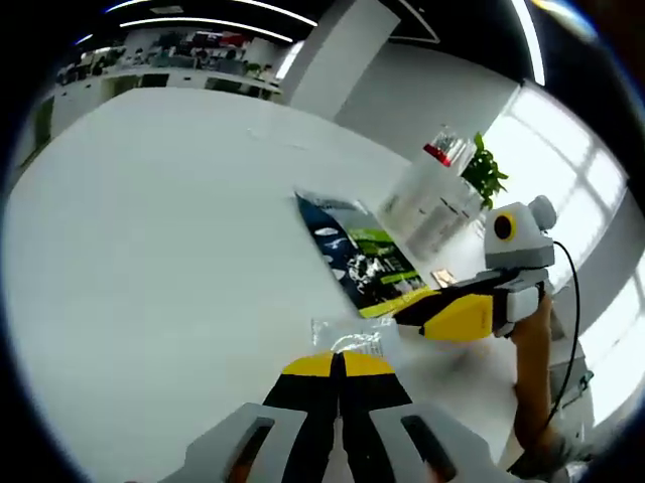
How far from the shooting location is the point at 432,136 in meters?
2.095

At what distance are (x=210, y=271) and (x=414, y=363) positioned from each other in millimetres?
166

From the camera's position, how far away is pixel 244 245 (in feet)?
0.493

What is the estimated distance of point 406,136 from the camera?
7.730ft

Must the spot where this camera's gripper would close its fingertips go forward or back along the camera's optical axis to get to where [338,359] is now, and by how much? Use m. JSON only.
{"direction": "back", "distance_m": 0.026}

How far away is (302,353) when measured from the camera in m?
0.115

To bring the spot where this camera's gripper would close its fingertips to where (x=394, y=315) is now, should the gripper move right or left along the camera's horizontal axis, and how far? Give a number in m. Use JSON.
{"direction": "right", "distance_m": 0.053}

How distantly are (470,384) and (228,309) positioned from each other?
0.231 meters

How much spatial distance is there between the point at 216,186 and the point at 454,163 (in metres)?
0.293

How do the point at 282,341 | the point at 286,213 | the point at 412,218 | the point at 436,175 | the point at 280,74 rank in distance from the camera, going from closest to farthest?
the point at 282,341, the point at 286,213, the point at 436,175, the point at 412,218, the point at 280,74

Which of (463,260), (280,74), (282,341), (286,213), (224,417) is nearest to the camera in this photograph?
(224,417)

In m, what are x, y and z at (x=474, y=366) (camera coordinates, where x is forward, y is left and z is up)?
(0.177, -0.159, -0.127)

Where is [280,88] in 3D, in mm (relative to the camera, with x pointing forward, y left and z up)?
(2123, 691, 2199)

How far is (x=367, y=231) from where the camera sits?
0.804ft

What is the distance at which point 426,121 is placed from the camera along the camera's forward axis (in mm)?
2113

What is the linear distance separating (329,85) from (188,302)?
2.827 m

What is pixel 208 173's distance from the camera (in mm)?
187

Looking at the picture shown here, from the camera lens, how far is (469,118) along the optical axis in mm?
1703

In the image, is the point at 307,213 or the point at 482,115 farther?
the point at 482,115

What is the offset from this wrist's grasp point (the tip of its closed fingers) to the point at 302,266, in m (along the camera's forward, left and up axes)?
(0.041, 0.021, 0.041)

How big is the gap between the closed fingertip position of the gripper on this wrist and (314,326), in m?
0.013

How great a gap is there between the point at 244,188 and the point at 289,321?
144 millimetres

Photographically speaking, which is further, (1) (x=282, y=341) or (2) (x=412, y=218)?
(2) (x=412, y=218)

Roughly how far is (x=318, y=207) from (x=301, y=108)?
8.470 feet

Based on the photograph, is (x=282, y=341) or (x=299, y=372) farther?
(x=282, y=341)

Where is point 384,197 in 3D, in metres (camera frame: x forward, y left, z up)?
(0.386, -0.097, 0.107)

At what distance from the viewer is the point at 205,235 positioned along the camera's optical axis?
13.6 cm
